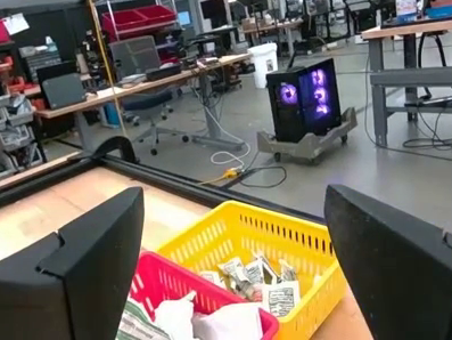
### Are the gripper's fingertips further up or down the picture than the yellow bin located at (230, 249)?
In the picture, the gripper's fingertips appear further up.

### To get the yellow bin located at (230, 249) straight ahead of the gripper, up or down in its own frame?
The gripper should go down.

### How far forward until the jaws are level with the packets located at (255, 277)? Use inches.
7.1 in ahead.

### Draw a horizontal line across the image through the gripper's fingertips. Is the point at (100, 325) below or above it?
In the image, the point at (100, 325) is below the gripper's fingertips.

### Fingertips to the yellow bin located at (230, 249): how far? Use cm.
I'd put it at 30.9 cm.

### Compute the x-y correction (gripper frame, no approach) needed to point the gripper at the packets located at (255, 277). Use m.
Go 0.044 m right and 0.188 m down.

